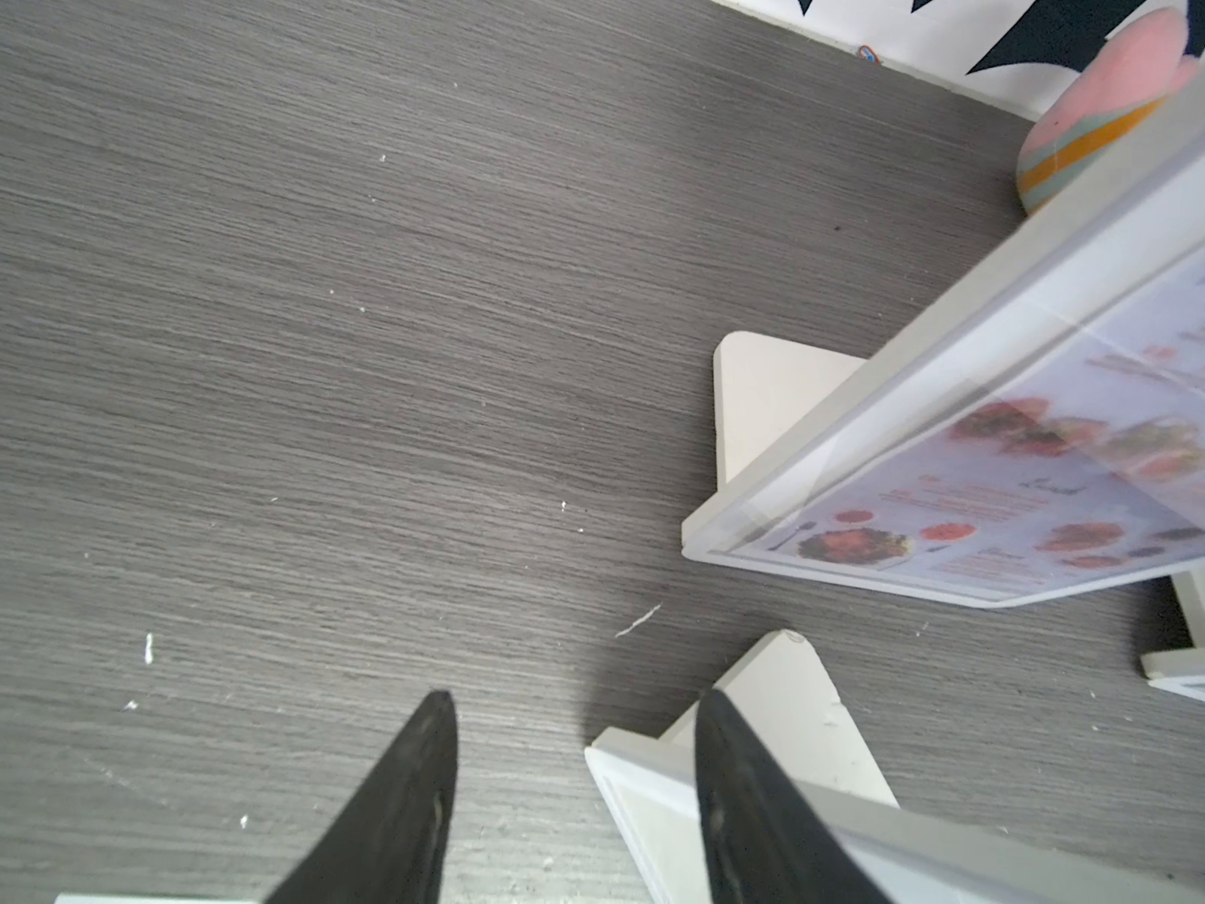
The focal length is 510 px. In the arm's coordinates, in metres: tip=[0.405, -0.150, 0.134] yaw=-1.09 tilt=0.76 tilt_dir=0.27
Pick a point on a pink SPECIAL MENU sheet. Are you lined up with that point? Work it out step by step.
Pink SPECIAL MENU sheet: at (1107, 468)
Spot straight below the gripper: (510, 647)
Error right in the picture ≈ 0.141 m
Error up in the picture ≈ 0.050 m
Picture right, in the arm's axes = (cos(yaw), sin(yaw)) = (cos(-1.09), sin(-1.09)) = (0.462, -0.887)
Picture up, in the arm's axes = (-sin(yaw), cos(yaw)) = (0.887, 0.462)
Move = error right · picture right + error up · picture up = 0.141 · (0.462, -0.887) + 0.050 · (0.887, 0.462) = (0.109, -0.102) m
New position = tip + move = (0.405, -0.150) + (0.109, -0.102) = (0.514, -0.252) m
Length of the move = √(0.109² + (-0.102)²) = 0.149 m
Lined up (within 0.02 m)? 0.149 ≥ 0.02, so no
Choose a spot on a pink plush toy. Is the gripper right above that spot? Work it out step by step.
Pink plush toy: at (1142, 67)
Spot straight below the gripper: (510, 647)
Error right in the picture ≈ 0.290 m
Error up in the picture ≈ 0.249 m
Picture right, in the arm's axes = (cos(yaw), sin(yaw)) = (cos(-1.09), sin(-1.09)) = (0.462, -0.887)
Picture up, in the arm's axes = (-sin(yaw), cos(yaw)) = (0.887, 0.462)
Move = error right · picture right + error up · picture up = 0.290 · (0.462, -0.887) + 0.249 · (0.887, 0.462) = (0.355, -0.142) m
New position = tip + move = (0.405, -0.150) + (0.355, -0.142) = (0.760, -0.292) m
Length of the move = √(0.355² + (-0.142)²) = 0.382 m
Lined up (within 0.02 m)? 0.382 ≥ 0.02, so no
